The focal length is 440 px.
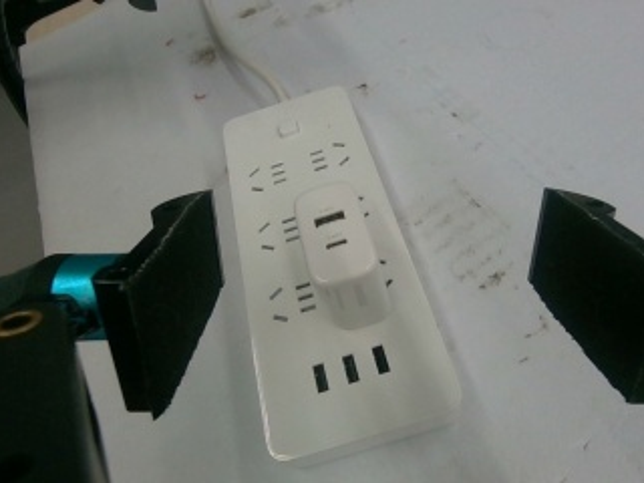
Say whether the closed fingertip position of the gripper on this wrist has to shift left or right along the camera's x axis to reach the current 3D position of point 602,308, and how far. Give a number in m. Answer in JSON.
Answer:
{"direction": "right", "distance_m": 0.042}

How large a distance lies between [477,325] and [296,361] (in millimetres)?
93

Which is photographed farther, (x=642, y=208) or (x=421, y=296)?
(x=642, y=208)

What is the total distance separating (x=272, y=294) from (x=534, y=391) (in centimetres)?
13.2

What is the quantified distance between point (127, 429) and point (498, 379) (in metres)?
0.191

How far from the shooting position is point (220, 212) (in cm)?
29.6

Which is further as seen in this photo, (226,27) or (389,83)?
(226,27)

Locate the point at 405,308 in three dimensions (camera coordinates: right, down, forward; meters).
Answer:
(0.039, 0.031, 0.201)

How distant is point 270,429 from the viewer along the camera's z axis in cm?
18.7

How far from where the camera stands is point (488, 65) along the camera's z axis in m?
0.313

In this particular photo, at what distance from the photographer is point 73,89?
0.415 metres

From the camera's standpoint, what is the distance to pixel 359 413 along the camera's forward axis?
0.182m

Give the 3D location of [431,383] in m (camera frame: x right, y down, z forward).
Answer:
(0.046, 0.060, 0.181)

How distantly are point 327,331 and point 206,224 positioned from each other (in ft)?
0.373

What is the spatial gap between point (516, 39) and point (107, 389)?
0.362 meters

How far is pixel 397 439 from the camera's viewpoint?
0.659 ft

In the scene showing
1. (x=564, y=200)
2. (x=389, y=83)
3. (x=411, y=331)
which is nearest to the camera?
(x=564, y=200)

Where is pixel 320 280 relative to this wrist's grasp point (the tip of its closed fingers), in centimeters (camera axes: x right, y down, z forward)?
(-1.4, 1.0, 7.3)

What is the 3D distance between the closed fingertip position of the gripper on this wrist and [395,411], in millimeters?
94

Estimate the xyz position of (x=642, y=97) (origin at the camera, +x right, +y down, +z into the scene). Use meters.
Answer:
(0.205, -0.092, 0.268)

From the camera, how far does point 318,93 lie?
0.291 meters

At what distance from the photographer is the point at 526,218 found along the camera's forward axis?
0.798 feet

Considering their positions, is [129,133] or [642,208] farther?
[129,133]

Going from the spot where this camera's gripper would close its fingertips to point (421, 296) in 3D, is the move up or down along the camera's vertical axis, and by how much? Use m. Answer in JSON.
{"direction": "down", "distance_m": 0.019}

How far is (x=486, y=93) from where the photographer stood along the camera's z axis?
0.299 meters

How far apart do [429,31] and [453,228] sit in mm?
189

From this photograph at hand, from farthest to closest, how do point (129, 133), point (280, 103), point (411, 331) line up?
1. point (129, 133)
2. point (280, 103)
3. point (411, 331)
